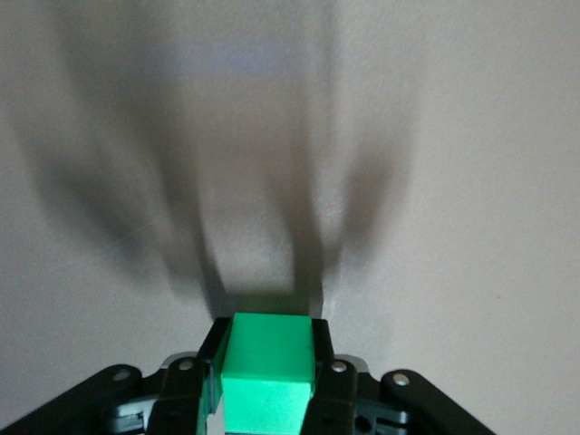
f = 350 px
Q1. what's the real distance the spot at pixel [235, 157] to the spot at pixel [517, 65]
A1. ~10 cm

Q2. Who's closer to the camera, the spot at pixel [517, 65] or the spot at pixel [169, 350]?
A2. The spot at pixel [517, 65]

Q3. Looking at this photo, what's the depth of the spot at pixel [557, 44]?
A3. ~12 cm

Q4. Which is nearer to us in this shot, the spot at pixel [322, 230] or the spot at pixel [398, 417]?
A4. The spot at pixel [398, 417]

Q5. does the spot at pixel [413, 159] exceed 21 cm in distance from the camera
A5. No

